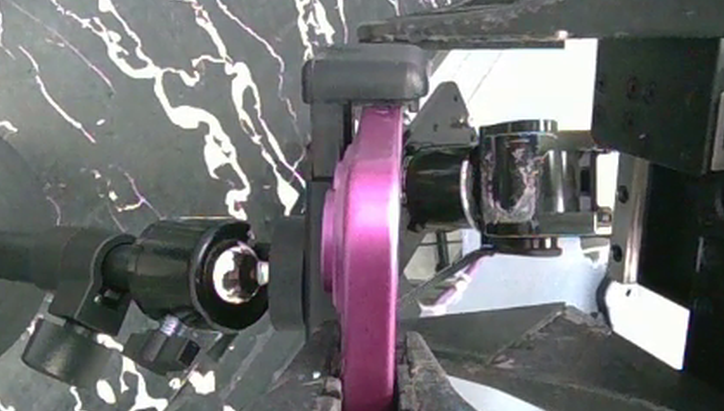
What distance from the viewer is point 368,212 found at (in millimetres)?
104

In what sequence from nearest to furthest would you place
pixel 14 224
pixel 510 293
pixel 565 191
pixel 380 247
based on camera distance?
pixel 380 247 → pixel 14 224 → pixel 565 191 → pixel 510 293

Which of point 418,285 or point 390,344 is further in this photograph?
point 418,285

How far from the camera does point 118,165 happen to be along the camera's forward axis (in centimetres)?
37.8

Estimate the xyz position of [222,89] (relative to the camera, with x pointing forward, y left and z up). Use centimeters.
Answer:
(43.2, 7.9, 6.5)

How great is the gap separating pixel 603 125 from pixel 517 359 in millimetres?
78

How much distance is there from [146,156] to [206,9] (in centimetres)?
9.3

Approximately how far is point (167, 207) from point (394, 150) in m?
0.301

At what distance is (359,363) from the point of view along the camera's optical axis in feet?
0.342

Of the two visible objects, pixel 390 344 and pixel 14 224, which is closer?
pixel 390 344

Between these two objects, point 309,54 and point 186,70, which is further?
point 309,54

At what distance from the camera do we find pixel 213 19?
42.8cm

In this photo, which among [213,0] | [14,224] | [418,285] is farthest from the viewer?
[418,285]

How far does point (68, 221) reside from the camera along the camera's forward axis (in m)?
0.356

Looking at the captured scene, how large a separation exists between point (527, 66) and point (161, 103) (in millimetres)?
433

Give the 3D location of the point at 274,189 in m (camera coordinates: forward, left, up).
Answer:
(0.463, 0.053, 0.009)

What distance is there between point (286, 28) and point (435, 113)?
165mm

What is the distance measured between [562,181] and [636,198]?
241 millimetres

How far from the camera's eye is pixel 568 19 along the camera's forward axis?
176mm

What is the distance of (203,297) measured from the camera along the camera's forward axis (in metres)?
0.213

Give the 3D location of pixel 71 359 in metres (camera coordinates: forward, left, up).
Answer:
(0.229, 0.089, -0.047)

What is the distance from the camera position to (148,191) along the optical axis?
1.282 ft

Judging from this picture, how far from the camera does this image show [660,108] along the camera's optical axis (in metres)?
0.207
